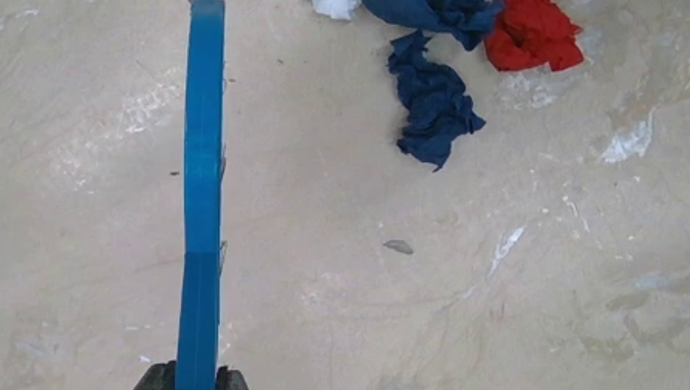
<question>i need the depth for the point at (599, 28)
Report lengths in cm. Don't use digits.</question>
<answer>Thirty-two centimetres</answer>
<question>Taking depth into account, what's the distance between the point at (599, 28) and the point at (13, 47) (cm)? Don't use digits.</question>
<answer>Twenty-seven centimetres</answer>
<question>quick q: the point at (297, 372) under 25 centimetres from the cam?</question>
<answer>No</answer>
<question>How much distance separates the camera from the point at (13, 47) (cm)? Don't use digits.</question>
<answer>Thirty-one centimetres</answer>
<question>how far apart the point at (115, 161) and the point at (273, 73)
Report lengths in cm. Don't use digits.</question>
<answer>Nine centimetres</answer>
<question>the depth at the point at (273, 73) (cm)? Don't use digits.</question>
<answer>Thirty-one centimetres</answer>
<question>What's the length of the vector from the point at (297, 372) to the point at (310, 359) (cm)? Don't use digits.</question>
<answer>One centimetre</answer>
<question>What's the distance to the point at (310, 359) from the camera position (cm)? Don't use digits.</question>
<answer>Thirty-five centimetres</answer>
